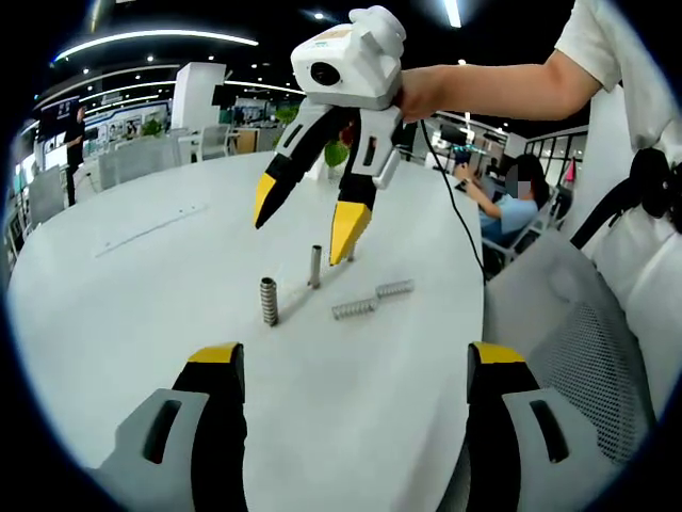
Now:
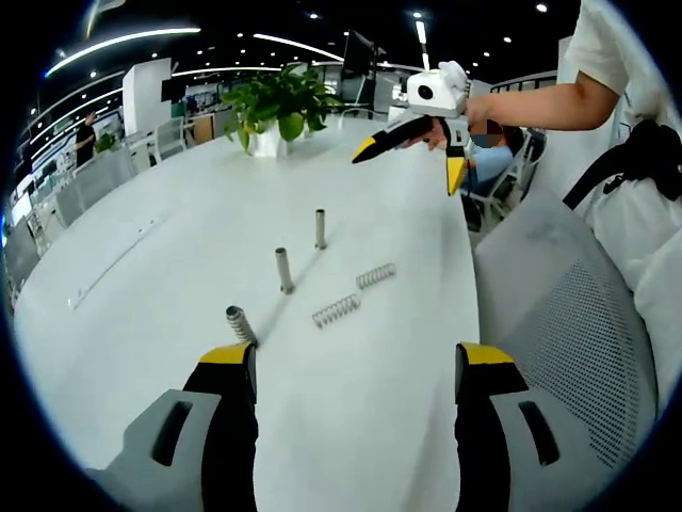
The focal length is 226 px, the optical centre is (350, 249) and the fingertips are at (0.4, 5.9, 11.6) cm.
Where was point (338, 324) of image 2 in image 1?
[355, 322]
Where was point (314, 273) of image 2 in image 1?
[340, 278]
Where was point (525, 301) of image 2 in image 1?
[532, 337]
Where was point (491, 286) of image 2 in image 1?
[500, 322]
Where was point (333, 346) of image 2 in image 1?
[347, 337]
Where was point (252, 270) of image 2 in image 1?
[281, 265]
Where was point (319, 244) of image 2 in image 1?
[347, 257]
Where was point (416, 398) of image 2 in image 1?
[421, 402]
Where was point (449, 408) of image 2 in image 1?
[456, 411]
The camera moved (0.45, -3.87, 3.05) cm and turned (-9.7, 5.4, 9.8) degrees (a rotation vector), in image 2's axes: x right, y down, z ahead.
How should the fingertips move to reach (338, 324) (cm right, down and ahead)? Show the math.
Same point in image 1: (355, 322)
Lens distortion: small
Corrected for the turn = (355, 322) rotated by (9.7, -5.4, -9.8) degrees = (343, 282)
Disparity in y = 282 - 324 = -42 px
Pixels from centre = 282 - 249 = 33 px
Depth = (focal length * move down - pixels from centre * move ahead) / disparity = (226 * (-3.87) - 33 * 3.05) / (-42) = (-874.62 - 100.65) / (-42) = -975.27 / (-42) = 23.2 cm
Right of the camera ≈ -1.3 cm
Down from the camera ≈ 8.0 cm
Offset = (right, down, depth) - fingertips = (-1.3, 8.0, 23.2) - (0.4, 5.9, 11.6) = (-1.7, 2.1, 11.6) cm
Is that point where the fingertips would close? no
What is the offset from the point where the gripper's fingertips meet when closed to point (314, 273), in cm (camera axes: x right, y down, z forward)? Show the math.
Same point in image 1: (340, 278)
Lens distortion: small
Corrected for the turn = (340, 278) rotated by (9.7, -5.4, -9.8) degrees = (321, 243)
Disparity in y = 243 - 273 = -30 px
Pixels from centre = 243 - 249 = -6 px
Depth = (focal length * move down - pixels from centre * move ahead) / disparity = (226 * (-3.87) - (-6) * 3.05) / (-30) = (-874.62 - (-18.3)) / (-30) = -856.32 / (-30) = 28.5 cm
Right of the camera = (x - centre x) * depth / focal length = (314 - 350) * 28.5 / 226 = -4.5 cm
Down from the camera = (y - centre y) * depth / focal length = (273 - 249) * 28.5 / 226 = 3.0 cm
Offset = (right, down, depth) - fingertips = (-4.5, 3.0, 28.5) - (0.4, 5.9, 11.6) = (-4.9, -2.9, 16.9) cm
Is that point where the fingertips would close? no
